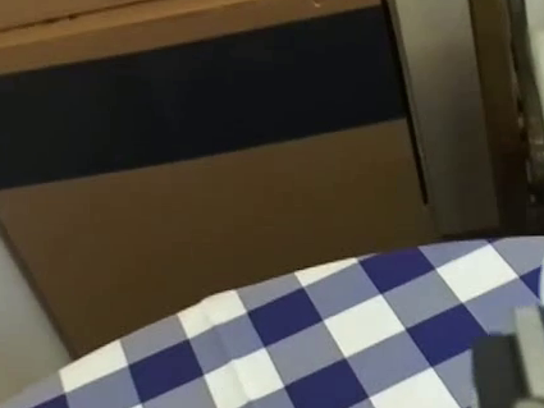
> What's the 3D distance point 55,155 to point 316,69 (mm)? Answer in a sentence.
Between point 55,155 and point 316,69, the distance is 359 mm.
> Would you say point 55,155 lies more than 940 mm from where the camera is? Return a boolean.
True
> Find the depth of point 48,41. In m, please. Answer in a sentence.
The estimated depth of point 48,41 from the camera is 1.182 m.
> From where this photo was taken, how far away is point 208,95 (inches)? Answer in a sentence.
The camera sees point 208,95 at a depth of 47.4 in.
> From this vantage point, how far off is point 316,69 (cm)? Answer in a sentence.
Point 316,69 has a depth from the camera of 117.0 cm.
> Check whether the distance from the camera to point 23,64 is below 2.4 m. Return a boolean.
True
